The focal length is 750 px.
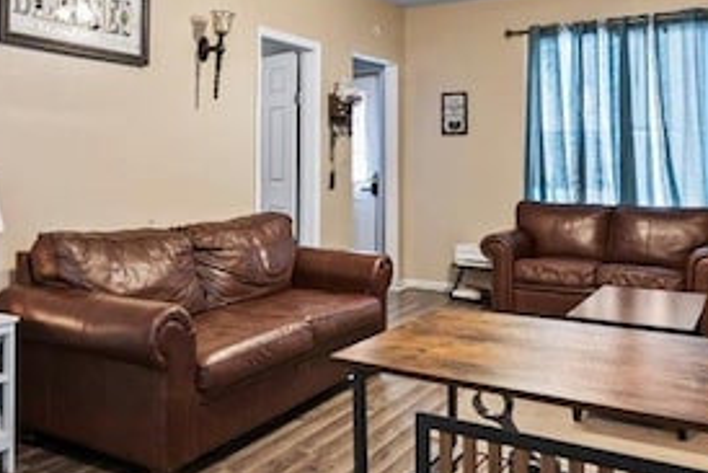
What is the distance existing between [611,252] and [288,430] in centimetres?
352

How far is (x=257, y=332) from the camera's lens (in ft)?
11.1

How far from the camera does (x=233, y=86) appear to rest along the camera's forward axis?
15.9ft

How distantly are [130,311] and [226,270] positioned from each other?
4.31ft

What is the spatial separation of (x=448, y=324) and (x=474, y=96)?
518cm

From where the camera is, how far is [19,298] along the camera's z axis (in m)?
3.01

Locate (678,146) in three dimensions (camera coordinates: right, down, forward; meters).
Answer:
(2.45, -0.75, 6.40)

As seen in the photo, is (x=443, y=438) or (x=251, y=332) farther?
(x=251, y=332)

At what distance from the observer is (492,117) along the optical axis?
7042 millimetres

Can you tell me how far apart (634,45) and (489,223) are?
1.90 meters

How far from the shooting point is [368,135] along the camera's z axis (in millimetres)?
7432

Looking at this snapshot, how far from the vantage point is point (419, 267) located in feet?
24.5

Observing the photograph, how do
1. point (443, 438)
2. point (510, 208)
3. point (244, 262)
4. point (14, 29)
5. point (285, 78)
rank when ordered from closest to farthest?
point (443, 438) → point (14, 29) → point (244, 262) → point (285, 78) → point (510, 208)

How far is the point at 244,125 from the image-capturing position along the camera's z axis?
197 inches

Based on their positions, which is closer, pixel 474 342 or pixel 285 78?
pixel 474 342

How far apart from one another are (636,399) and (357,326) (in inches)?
101

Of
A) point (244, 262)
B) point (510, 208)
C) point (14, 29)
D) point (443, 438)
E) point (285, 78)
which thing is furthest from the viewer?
point (510, 208)

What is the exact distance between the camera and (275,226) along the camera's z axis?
15.3ft

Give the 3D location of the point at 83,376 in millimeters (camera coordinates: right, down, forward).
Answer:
(-1096, 562, 2948)

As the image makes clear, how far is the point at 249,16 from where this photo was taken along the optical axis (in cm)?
496

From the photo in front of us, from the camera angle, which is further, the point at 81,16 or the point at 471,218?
the point at 471,218

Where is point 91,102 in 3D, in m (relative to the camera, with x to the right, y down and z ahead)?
(-1.37, -0.70, 3.67)

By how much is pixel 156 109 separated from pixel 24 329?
165cm
